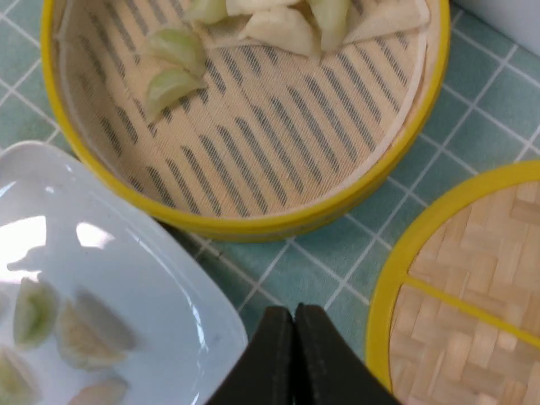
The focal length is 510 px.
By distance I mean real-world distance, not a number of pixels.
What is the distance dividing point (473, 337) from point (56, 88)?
0.31 metres

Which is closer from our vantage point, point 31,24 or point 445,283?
point 445,283

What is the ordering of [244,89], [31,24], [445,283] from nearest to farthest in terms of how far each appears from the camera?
[445,283], [244,89], [31,24]

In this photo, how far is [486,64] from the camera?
381 millimetres

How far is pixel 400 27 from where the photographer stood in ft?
1.15

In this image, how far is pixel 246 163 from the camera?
13.93 inches

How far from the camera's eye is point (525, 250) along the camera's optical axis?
1.086ft

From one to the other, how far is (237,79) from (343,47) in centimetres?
7.8

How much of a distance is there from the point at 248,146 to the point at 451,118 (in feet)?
0.50

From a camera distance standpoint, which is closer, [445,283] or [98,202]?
[445,283]

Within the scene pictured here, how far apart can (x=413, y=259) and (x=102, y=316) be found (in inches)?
8.68

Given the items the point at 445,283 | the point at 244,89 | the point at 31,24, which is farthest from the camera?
the point at 31,24

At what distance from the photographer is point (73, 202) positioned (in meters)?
0.38

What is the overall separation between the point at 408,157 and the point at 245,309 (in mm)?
162

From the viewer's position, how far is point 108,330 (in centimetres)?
36.0

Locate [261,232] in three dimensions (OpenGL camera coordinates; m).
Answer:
(-0.005, -0.018, -0.307)

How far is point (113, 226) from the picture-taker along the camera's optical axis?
14.65 inches

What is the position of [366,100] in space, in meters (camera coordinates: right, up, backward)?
(0.067, 0.070, -0.354)

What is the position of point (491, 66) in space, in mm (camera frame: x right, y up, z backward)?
(164, 101, -381)

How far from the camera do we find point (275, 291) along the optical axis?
1.190ft

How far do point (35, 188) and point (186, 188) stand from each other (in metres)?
0.12

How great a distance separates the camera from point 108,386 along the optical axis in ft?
1.16

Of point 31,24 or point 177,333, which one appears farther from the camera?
point 31,24
